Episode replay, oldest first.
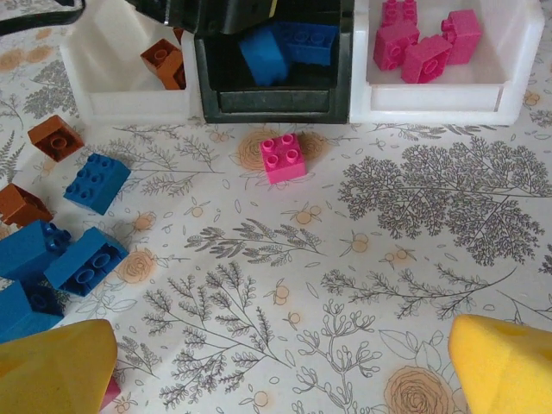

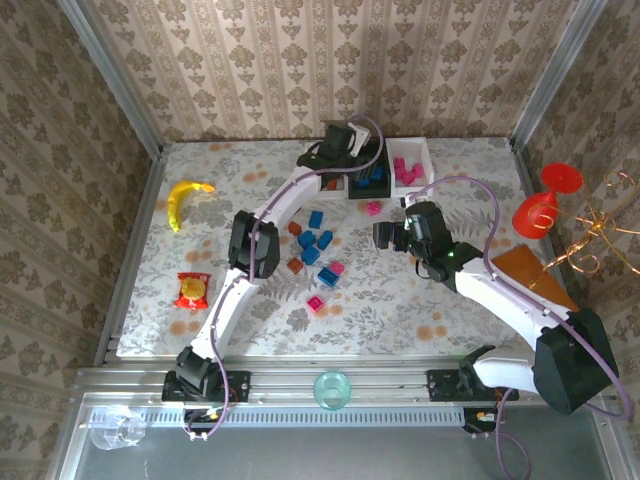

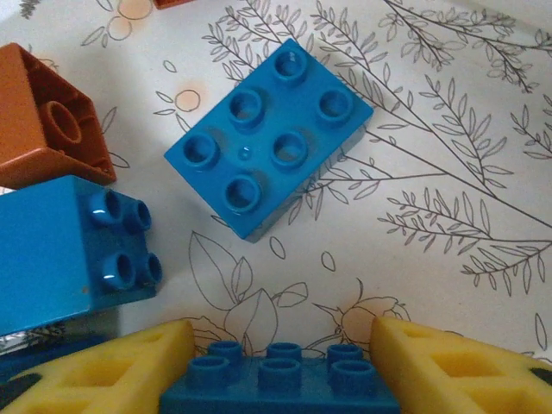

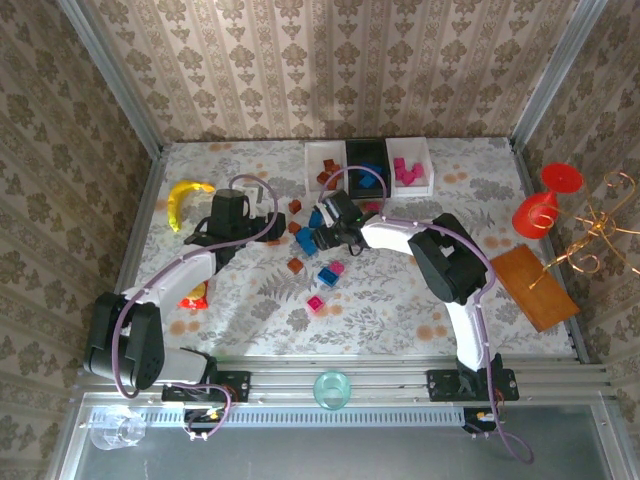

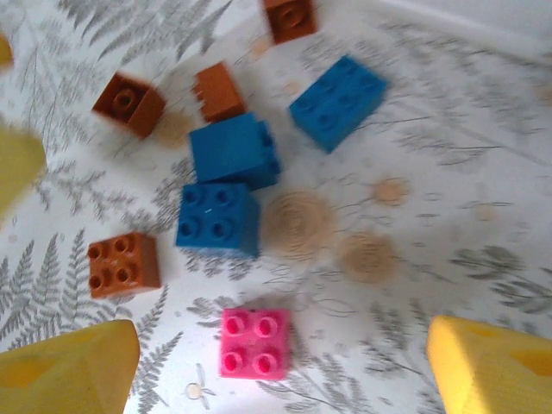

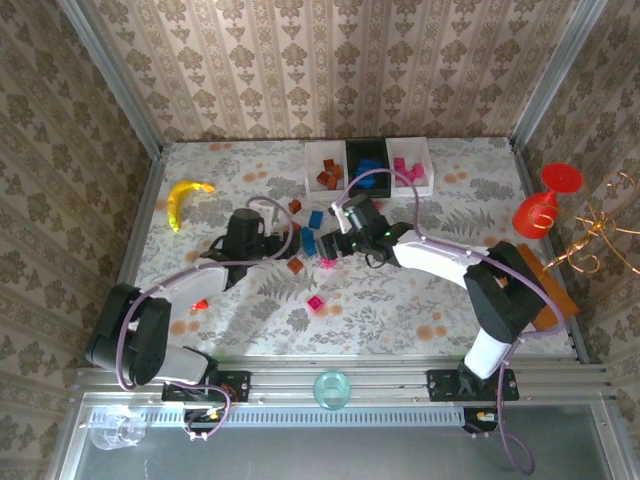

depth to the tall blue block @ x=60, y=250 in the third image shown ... 7.4 cm
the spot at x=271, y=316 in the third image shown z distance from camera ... 9.9 cm
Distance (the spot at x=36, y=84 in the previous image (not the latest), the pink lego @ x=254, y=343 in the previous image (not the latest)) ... 26.0 cm
